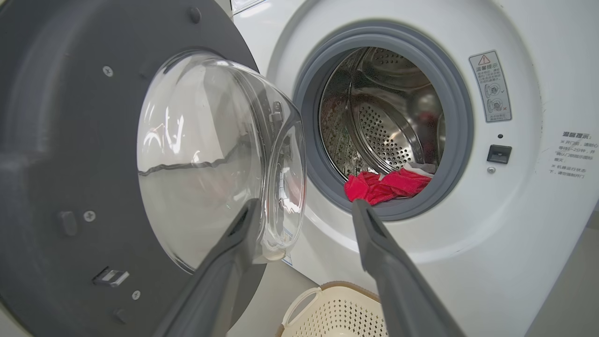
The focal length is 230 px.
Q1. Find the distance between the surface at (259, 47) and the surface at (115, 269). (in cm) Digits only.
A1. 47.9

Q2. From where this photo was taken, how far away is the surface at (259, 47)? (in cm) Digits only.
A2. 48.0

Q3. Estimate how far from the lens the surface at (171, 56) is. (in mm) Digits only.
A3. 220

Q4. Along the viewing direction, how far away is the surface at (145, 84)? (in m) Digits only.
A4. 0.193

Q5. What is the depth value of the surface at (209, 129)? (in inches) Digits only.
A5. 9.7

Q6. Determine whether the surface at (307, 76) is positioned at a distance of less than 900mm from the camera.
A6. Yes.

